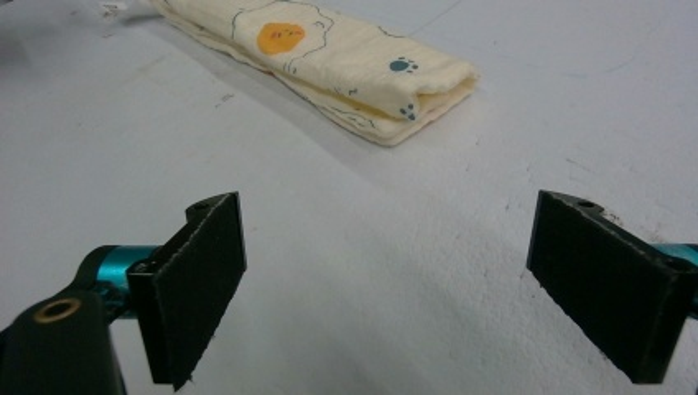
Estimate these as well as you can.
1. how far is the cloth located at 330,63 from the spot at 621,310 in real life
I need it in cm. Just the number.
17.2
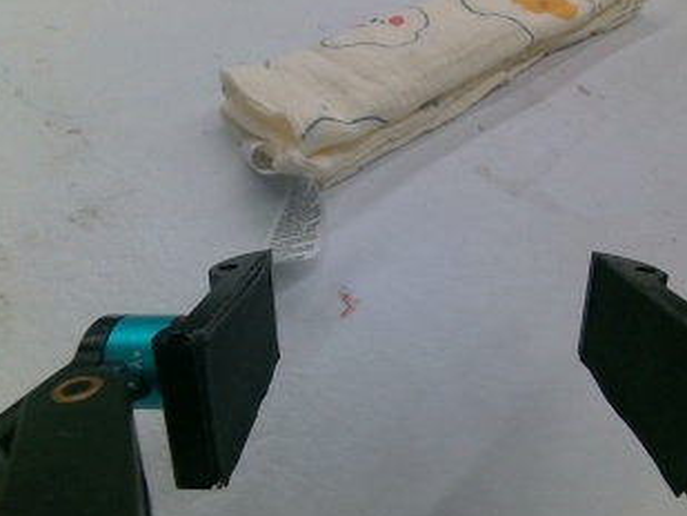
2. how far is the white woven tag located at 296,221 from the folded cloth located at 401,78 in real life
I need it in cm. Just the number.
7.9
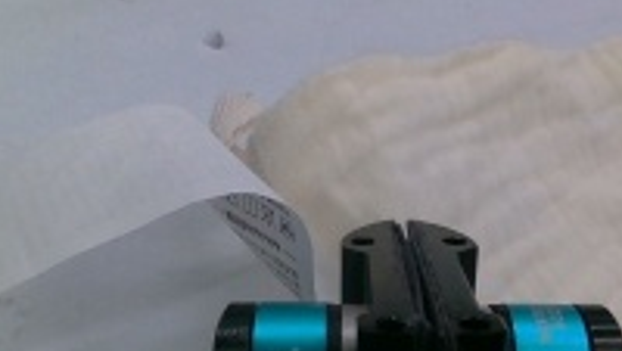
3. how far is the spot at 150,26 from the spot at 620,234 in real life
I need it in cm. Just the number.
13.6
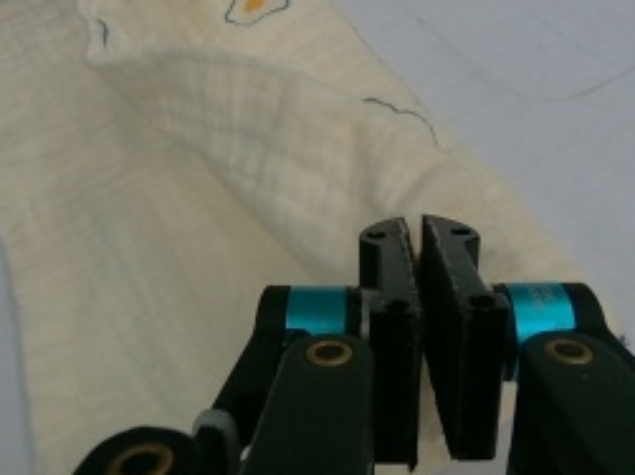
4. how far is the spot at 373,79 from the spot at 223,466 in real life
I need it in cm. Just the number.
17.0
